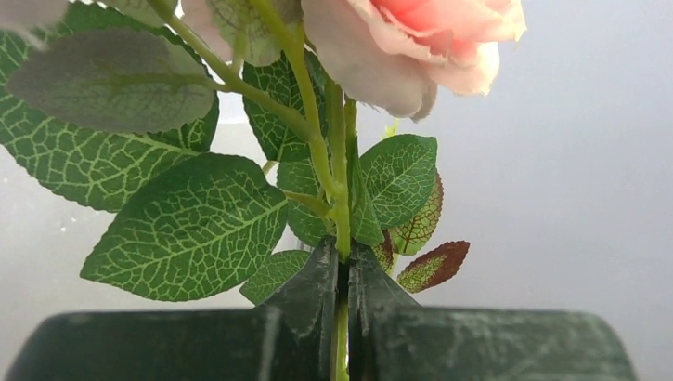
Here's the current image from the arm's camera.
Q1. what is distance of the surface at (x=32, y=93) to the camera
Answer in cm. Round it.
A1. About 9 cm.

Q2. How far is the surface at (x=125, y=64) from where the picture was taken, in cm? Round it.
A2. It's 10 cm away.

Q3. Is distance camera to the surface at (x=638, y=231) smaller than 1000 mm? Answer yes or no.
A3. Yes.

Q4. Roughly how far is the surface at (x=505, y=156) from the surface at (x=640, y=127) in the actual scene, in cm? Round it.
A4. My estimate is 18 cm.

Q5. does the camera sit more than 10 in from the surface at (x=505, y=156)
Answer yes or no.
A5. Yes.

